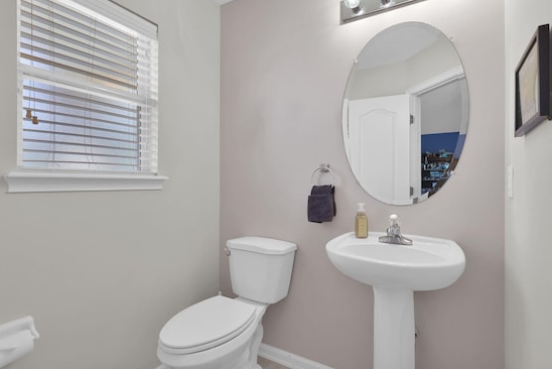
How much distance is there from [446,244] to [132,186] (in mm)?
1619

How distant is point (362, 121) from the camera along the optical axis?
1569 mm

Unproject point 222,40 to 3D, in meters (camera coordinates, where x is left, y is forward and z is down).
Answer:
(0.39, 2.12, -1.05)

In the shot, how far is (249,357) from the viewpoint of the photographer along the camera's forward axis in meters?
1.69

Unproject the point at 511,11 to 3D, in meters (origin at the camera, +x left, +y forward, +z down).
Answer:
(-0.95, 1.09, -0.70)

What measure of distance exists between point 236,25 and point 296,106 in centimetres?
81

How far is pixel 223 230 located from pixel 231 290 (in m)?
0.43

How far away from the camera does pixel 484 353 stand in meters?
1.26

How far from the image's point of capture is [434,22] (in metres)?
1.36

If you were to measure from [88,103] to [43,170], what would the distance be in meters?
0.39

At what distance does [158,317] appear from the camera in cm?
174

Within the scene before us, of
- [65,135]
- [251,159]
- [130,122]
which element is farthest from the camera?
[251,159]

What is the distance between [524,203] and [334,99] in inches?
41.1

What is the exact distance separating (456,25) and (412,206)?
0.89 metres

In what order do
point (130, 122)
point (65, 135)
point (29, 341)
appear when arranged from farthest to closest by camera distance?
point (130, 122), point (65, 135), point (29, 341)

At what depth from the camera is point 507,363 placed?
118 centimetres

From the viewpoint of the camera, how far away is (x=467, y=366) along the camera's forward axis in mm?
1299

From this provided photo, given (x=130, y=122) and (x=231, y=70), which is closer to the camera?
(x=130, y=122)

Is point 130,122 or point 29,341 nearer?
point 29,341

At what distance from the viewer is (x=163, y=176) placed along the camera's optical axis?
1.72m

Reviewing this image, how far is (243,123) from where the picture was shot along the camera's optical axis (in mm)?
2005

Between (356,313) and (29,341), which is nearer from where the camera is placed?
(29,341)

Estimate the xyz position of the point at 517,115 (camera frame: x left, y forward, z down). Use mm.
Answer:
(-846, 948, -241)
